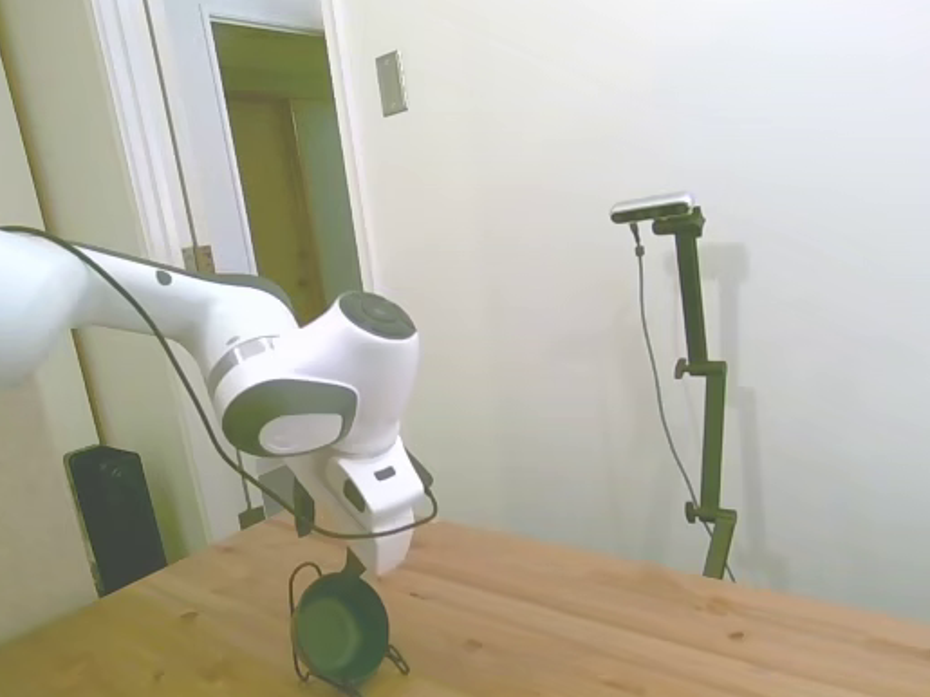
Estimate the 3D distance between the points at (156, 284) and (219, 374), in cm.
8.9
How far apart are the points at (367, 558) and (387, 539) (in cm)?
4.4
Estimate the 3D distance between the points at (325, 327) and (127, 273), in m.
0.158
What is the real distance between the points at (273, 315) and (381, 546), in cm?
23.3
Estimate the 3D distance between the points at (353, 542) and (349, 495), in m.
0.075
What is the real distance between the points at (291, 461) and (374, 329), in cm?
25.3
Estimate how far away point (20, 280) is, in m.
0.429
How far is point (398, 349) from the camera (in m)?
0.588
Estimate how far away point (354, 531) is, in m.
0.702
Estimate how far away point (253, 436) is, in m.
0.563
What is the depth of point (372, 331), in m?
0.572
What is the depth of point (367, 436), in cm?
64.0
